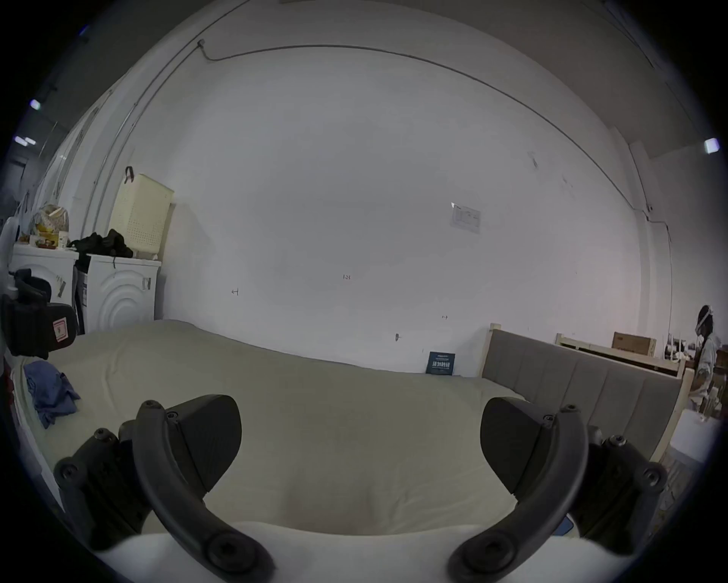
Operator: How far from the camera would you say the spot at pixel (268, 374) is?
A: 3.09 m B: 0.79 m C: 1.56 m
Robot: B: 0.79 m
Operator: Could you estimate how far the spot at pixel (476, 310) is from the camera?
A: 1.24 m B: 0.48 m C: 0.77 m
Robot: A: 1.24 m
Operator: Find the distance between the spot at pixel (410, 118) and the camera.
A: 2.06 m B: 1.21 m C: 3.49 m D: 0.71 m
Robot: B: 1.21 m
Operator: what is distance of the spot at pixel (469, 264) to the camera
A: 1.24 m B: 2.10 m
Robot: A: 1.24 m
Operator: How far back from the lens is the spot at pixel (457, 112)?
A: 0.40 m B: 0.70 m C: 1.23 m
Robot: C: 1.23 m
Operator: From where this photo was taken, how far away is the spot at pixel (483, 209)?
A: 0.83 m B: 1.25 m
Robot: B: 1.25 m
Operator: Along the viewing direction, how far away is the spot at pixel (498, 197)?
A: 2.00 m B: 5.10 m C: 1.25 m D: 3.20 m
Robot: C: 1.25 m
